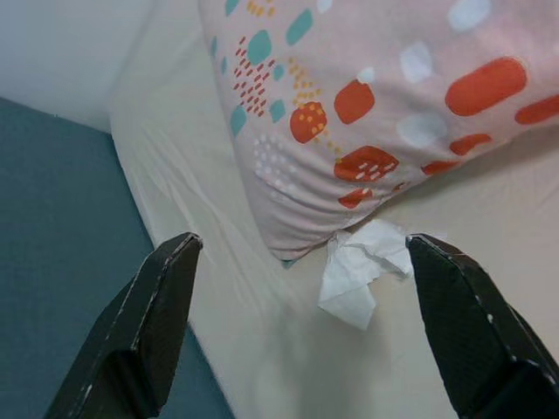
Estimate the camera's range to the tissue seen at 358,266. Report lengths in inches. 13.6 inches
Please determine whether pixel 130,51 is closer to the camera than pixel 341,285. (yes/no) no
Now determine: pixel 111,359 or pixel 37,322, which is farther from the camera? pixel 37,322
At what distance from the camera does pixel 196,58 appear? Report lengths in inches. 23.6 inches
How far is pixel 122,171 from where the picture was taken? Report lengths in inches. 28.5 inches
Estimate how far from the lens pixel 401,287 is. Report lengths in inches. 13.1 inches
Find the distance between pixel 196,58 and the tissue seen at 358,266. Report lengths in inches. 18.1 inches
